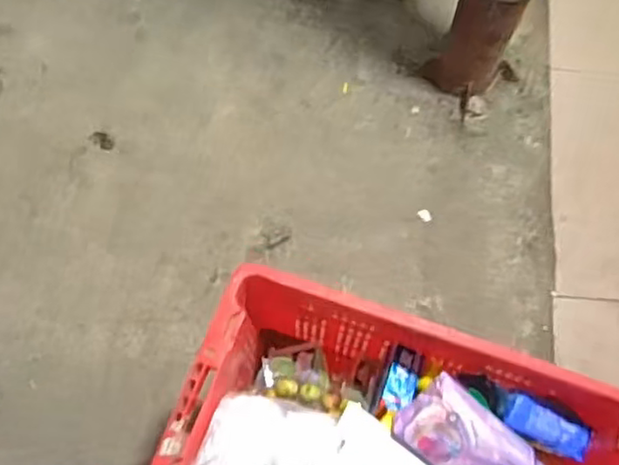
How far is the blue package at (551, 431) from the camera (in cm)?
96.4
